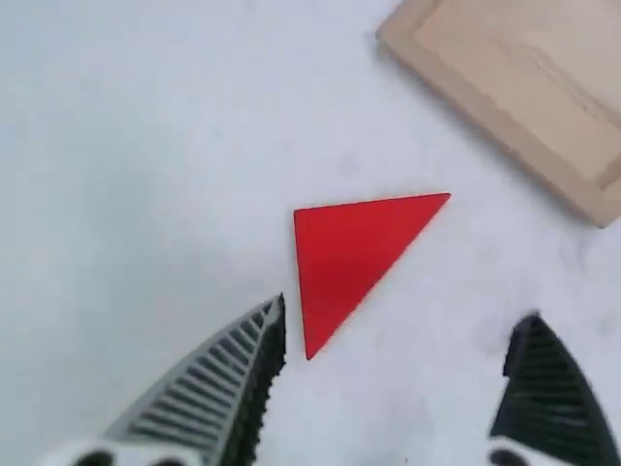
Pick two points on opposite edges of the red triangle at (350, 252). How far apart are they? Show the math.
Real span ≈ 4.7 cm
Opposite edges: (299, 209), (381, 278)
Span in the image = √((381 - 299)² + (278 - 209)²) = 107 px
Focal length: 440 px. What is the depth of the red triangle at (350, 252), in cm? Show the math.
Distance from the camera = focal length · real span / span in the image = 440 · 4.7 / 107 = 19.3 cm
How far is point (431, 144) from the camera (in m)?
0.181
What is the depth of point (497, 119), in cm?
17.2
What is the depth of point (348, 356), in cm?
19.6
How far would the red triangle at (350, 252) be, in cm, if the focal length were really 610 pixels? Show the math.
Distance from the camera = focal length · real span / span in the image = 610 · 4.7 / 107 = 26.8 cm
